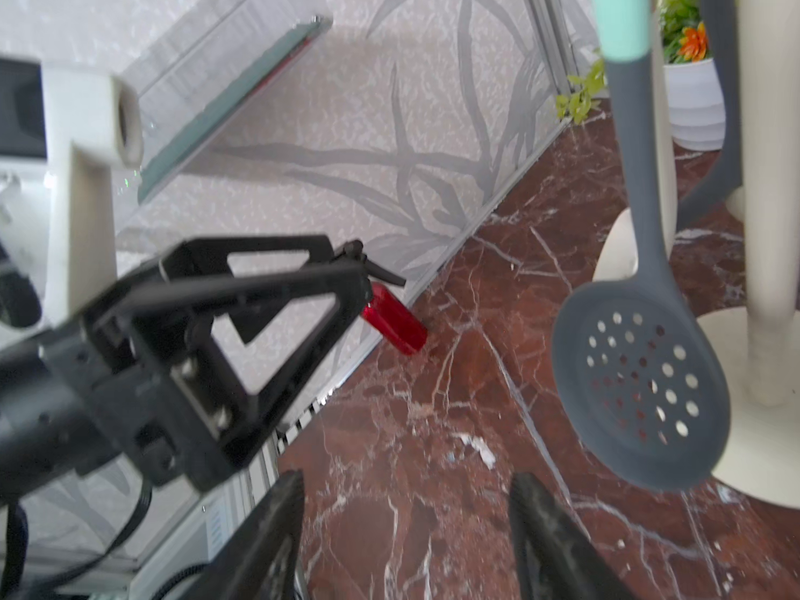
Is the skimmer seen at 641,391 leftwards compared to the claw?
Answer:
No
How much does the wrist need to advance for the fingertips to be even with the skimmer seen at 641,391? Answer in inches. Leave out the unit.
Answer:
3
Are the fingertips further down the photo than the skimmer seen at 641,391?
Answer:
Yes
